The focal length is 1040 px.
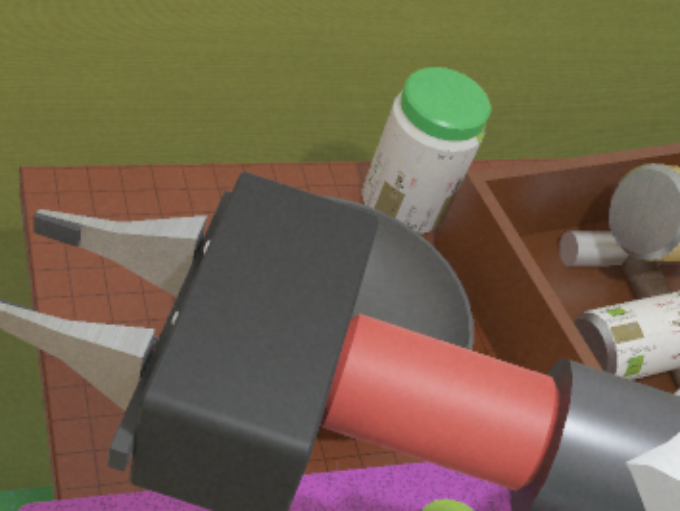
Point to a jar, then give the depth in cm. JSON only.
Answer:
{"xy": [427, 146], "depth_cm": 71.6}

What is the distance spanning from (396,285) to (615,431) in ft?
1.287

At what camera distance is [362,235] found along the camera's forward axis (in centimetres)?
37.5

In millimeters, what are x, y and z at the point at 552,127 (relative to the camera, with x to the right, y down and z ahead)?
(243, -146, 1205)

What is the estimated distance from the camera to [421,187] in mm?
743

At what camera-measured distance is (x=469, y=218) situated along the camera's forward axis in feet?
2.409

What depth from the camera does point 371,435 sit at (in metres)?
0.355

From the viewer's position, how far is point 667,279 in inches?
32.13

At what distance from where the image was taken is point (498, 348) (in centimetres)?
72.5

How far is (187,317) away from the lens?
1.094ft

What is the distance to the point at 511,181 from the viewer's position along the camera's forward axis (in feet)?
2.436

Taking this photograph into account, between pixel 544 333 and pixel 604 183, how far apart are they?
174 mm

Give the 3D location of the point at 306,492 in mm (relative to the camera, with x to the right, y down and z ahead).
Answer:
(-20, 143, 621)
